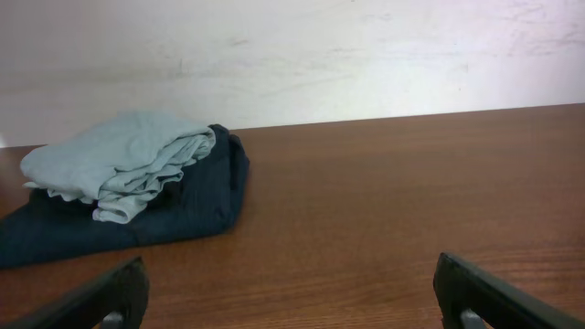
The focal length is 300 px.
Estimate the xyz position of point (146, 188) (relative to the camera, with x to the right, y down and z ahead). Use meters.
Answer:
(-0.164, 0.026, 0.332)

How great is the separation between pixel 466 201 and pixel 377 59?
0.321 m

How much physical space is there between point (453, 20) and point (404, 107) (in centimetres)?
17.9

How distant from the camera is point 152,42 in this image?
522 mm

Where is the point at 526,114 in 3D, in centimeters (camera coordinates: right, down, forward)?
(48.8, -10.6, 61.3)

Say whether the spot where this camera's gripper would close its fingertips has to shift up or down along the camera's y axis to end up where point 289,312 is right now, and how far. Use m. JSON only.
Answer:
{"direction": "down", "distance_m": 0.097}

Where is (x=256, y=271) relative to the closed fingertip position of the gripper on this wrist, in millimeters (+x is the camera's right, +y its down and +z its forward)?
(-37, 75, 208)

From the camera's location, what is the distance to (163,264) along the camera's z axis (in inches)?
12.44

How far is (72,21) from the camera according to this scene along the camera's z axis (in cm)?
49.5

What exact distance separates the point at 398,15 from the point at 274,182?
380mm

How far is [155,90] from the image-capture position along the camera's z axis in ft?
1.853

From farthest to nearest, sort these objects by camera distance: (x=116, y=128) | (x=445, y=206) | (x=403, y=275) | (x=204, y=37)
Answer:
(x=204, y=37), (x=116, y=128), (x=445, y=206), (x=403, y=275)

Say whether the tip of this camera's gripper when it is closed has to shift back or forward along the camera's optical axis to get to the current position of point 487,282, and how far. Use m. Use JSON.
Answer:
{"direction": "back", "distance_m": 0.024}

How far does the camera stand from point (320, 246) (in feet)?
1.079

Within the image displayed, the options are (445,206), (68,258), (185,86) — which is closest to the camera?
(68,258)

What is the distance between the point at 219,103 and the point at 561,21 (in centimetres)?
67.7

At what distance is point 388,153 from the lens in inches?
19.76

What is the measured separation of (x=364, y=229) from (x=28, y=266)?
37.4 centimetres

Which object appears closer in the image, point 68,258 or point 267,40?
point 68,258

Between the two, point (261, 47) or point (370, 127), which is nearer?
point (261, 47)

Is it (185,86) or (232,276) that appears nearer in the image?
(232,276)

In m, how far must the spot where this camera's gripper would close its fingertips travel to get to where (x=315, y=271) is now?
0.219

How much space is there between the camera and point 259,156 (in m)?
0.516

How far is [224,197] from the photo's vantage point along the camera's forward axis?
35.9 cm

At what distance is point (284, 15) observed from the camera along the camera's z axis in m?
0.518

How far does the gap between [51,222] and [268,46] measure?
41.9 centimetres

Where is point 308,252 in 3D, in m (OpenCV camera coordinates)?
(0.016, 0.095, 0.322)
